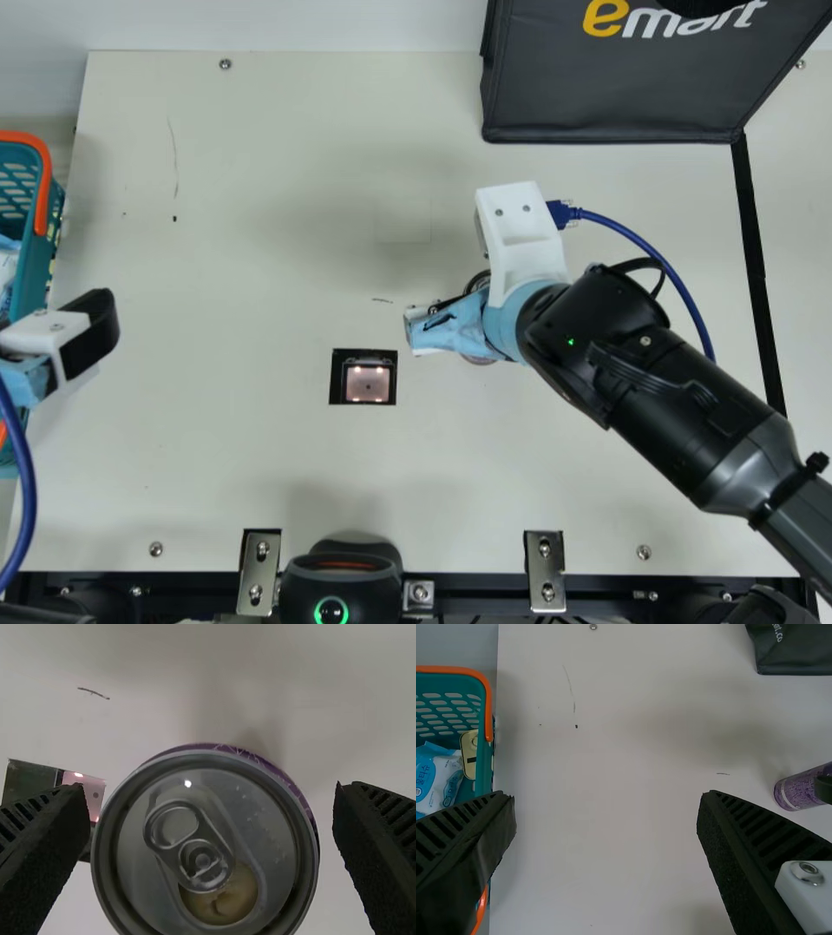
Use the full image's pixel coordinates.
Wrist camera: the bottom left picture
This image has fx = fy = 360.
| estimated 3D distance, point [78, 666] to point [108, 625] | 34 millimetres |
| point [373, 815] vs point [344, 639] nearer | point [373, 815] |
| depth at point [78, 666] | 246 millimetres |
